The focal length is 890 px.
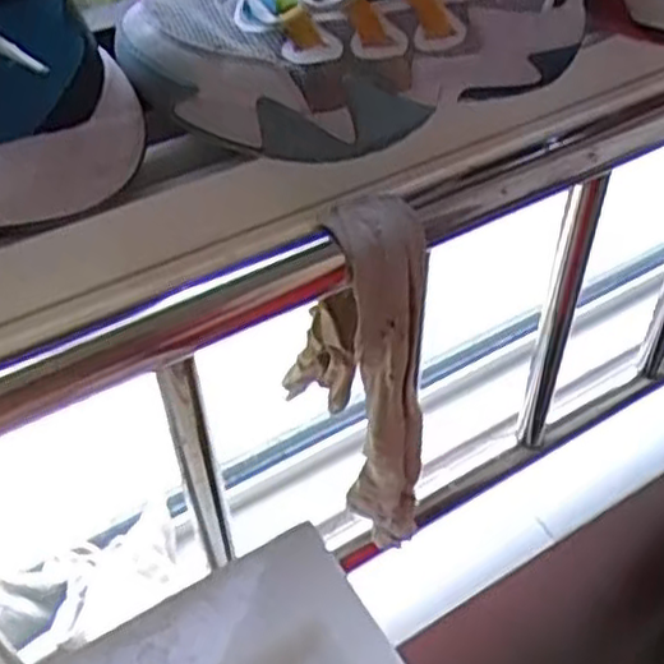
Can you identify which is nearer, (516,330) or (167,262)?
(167,262)

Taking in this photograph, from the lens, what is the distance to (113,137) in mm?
398

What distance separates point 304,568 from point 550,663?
3.068ft

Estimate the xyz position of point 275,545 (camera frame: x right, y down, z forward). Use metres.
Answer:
(-0.027, 0.103, 0.439)

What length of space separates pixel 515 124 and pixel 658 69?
0.11 m

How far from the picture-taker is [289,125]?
0.42m

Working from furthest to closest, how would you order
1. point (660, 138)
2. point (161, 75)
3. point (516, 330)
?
1. point (516, 330)
2. point (660, 138)
3. point (161, 75)

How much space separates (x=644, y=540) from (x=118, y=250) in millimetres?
964

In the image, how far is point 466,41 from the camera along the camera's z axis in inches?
17.10

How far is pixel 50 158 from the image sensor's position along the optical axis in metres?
0.38

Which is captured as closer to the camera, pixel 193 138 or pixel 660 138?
pixel 193 138

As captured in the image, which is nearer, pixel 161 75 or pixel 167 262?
pixel 161 75

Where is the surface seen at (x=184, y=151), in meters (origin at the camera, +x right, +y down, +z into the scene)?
(-0.069, -0.085, 0.423)

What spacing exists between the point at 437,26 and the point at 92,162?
0.17 m

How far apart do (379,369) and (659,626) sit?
37.07 inches

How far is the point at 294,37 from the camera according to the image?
1.343ft

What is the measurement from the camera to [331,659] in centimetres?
40.6

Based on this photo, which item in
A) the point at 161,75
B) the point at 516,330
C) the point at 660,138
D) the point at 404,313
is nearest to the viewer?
the point at 161,75

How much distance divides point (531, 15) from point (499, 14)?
2.2 cm

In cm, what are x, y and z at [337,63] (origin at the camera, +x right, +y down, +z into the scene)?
(0.3, -12.6, 41.3)

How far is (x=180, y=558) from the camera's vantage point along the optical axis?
0.66 metres

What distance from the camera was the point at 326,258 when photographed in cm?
42.6

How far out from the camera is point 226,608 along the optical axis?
16.62 inches
